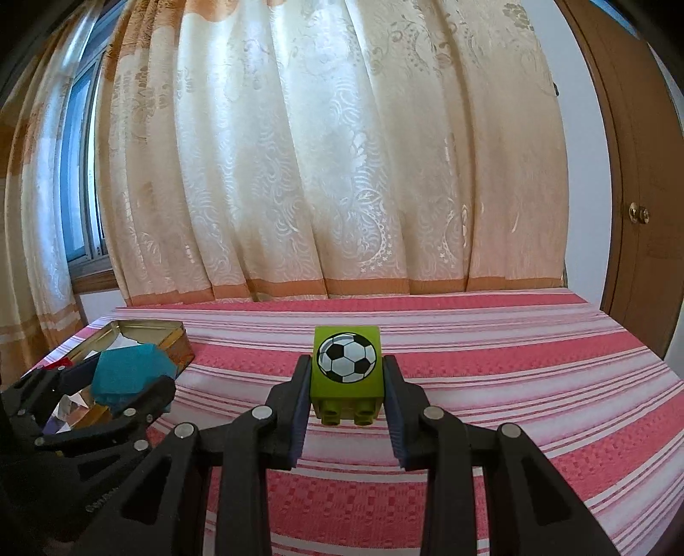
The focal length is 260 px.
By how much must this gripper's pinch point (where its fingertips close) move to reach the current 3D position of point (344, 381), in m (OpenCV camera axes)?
(-0.001, 0.000, -0.022)

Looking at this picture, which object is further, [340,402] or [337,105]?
[337,105]

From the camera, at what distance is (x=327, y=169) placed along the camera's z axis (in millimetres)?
403

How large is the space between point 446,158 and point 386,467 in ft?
1.401

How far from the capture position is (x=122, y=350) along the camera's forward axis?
0.432ft

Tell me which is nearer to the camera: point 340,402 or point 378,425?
point 340,402

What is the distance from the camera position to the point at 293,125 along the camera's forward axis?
37.6 cm

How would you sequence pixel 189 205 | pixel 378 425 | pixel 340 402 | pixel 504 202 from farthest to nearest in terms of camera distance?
pixel 189 205, pixel 504 202, pixel 378 425, pixel 340 402

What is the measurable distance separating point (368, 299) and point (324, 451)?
0.311m

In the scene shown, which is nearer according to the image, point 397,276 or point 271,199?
point 271,199

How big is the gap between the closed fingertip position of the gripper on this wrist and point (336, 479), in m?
0.100

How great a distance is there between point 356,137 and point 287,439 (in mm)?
417

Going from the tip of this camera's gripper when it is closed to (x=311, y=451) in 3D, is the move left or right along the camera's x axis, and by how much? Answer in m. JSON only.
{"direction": "left", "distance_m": 0.028}

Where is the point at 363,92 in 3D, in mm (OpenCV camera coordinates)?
(28, -323, 328)

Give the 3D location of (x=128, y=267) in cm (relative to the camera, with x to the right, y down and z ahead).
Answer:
(-55.4, -6.8, 49.8)

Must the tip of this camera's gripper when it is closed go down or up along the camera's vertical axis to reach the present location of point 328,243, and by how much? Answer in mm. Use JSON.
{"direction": "up", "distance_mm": 127}

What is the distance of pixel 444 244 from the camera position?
1.422ft

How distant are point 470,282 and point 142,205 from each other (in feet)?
2.316

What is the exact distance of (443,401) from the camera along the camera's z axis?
0.218 meters

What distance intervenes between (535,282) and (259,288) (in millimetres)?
565

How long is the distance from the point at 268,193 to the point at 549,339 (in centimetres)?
48.8

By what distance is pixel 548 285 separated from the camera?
0.437m

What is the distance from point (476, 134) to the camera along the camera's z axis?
0.331m

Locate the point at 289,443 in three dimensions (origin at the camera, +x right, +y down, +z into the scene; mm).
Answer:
(-17, 45, 68)

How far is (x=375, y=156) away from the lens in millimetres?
374

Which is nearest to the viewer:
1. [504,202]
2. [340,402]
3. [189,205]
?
[340,402]

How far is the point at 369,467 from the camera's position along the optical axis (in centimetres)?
16.3
